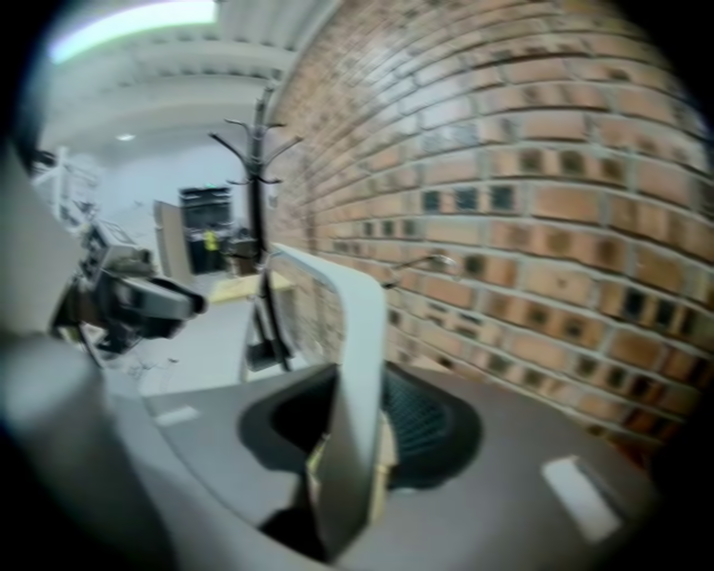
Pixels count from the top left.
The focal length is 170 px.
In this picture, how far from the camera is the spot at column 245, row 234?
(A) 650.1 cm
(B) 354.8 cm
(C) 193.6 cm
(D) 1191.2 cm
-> (B) 354.8 cm
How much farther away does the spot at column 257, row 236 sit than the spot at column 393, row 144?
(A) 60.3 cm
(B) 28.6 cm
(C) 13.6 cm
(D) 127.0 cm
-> (B) 28.6 cm
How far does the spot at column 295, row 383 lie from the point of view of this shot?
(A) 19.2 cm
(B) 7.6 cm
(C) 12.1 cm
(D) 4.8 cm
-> (B) 7.6 cm
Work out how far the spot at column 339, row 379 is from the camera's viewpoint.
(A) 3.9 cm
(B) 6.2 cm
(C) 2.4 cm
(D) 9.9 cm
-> (D) 9.9 cm
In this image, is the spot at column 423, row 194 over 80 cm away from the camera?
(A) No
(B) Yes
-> (A) No
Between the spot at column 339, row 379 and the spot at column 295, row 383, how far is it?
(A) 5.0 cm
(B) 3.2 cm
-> (B) 3.2 cm
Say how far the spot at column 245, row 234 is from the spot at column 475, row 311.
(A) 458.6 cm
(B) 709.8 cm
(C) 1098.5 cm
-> (A) 458.6 cm
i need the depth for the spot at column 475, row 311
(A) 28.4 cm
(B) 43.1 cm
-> (A) 28.4 cm
